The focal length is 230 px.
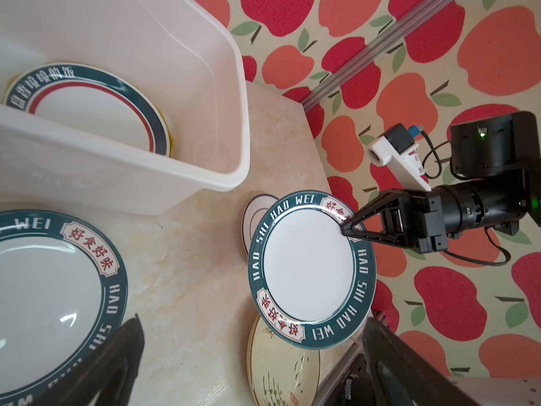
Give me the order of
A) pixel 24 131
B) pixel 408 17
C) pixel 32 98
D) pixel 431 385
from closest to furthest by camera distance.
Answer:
pixel 431 385
pixel 24 131
pixel 32 98
pixel 408 17

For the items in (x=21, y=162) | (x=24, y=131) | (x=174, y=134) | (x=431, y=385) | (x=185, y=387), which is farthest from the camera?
(x=174, y=134)

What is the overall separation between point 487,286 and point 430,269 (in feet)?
0.373

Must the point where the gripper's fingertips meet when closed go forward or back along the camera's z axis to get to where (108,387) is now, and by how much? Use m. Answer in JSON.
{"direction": "back", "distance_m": 0.022}

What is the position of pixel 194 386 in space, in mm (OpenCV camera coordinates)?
(-105, 233, 306)

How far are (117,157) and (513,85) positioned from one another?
0.800m

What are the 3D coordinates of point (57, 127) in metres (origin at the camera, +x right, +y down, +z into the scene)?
(-0.134, -0.045, 0.131)

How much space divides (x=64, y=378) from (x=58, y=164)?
0.182 meters

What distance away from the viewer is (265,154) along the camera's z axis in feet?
1.915

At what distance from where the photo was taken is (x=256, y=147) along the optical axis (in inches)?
22.22

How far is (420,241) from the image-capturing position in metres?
0.282

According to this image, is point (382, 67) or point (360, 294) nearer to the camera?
point (360, 294)

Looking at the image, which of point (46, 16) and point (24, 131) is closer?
point (24, 131)

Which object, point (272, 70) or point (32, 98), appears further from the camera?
point (272, 70)

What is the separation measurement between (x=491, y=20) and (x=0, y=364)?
1.009 meters

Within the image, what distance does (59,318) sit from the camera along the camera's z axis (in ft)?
0.748

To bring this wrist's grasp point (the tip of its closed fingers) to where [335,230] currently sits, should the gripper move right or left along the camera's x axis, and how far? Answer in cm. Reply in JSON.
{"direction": "right", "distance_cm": 9.8}

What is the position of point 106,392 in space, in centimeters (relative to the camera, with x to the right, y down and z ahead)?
(-5.5, 5.9, 7.3)

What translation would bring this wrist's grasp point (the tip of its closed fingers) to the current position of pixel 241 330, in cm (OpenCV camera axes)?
(-4.3, 15.1, 28.9)

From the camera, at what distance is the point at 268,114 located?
654mm

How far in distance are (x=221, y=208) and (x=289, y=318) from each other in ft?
0.742

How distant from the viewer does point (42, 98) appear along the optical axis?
0.249 meters

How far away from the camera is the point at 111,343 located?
0.073 m

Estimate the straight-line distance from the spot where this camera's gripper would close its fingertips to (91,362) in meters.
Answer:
0.054

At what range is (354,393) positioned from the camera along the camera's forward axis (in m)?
0.502

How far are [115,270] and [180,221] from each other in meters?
0.113

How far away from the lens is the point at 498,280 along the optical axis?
1.977 ft
